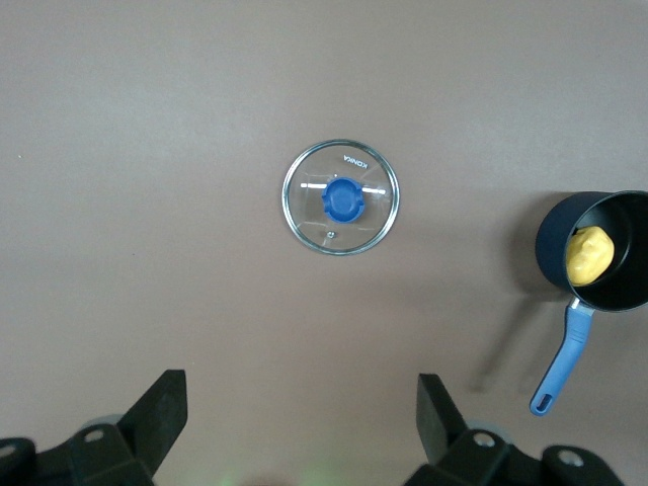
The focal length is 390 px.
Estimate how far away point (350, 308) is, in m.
0.622
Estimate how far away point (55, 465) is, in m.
0.099
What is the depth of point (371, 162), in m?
0.580
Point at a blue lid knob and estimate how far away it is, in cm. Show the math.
Pixel: (342, 199)
Edge pixels: (339, 177), (346, 221)
Size in pixels = sqrt((346 - 339)^2 + (221 - 177)^2) = 45 px
True size: about 6.0 cm
Distance from the camera = focal length * true size / size in pixels = 390 * 6.0 / 45 = 52.0 cm
